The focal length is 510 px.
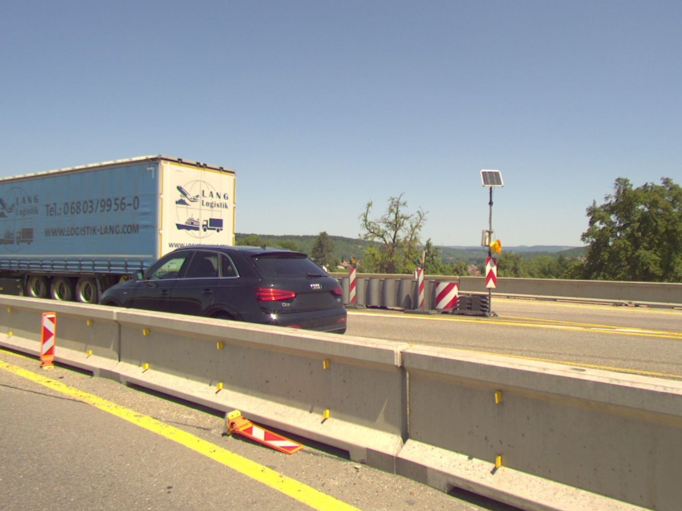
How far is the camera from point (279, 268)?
6422mm

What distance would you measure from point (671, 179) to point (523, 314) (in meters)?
46.8

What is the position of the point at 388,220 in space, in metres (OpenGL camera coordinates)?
(5.14, 3.65, -54.93)

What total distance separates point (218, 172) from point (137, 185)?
6.73 ft

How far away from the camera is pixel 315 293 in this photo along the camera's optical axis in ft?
19.5

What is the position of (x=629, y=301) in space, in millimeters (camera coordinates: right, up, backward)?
(9769, -1506, -16831)

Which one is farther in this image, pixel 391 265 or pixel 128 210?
pixel 391 265

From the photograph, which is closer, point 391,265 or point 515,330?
point 515,330

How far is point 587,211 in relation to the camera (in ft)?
166

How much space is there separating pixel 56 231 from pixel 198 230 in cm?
503

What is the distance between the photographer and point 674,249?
4582 cm

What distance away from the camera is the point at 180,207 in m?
12.9

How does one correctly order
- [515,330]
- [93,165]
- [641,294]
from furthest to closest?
1. [641,294]
2. [93,165]
3. [515,330]

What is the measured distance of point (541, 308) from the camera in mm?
16007

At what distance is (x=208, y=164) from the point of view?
13680 millimetres

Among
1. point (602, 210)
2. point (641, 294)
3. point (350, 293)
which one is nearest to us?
point (350, 293)

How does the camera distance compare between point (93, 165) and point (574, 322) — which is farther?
point (93, 165)

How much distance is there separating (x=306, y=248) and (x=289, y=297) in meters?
1.14

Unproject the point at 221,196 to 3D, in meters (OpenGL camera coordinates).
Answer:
(-3.21, 1.56, -14.05)

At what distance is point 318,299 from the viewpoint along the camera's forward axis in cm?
598

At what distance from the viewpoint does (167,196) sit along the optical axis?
12.7 m

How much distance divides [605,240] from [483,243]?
4291 centimetres

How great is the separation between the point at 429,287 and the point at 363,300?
7360mm
